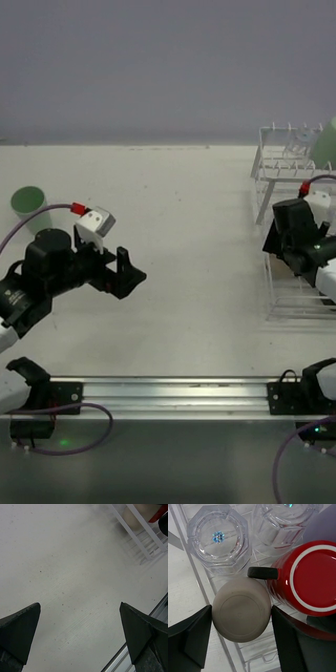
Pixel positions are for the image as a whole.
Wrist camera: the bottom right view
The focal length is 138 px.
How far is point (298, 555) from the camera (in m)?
0.14
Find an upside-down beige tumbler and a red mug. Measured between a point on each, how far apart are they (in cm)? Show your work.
Upside-down beige tumbler: at (241, 613), depth ≈ 12.8 cm
Red mug: at (318, 577), depth ≈ 14.2 cm
Gap in the image plane ≈ 8.7 cm
Depth gap = 14.2 − 12.8 = 1.4 cm
Distance = √(gap in the image plane² + depth gap²) = √(8.7² + 1.4²) = 8.8 cm
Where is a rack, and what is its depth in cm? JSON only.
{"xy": [209, 581], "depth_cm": 27.4}
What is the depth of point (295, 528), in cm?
14.6
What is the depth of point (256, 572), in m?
0.16
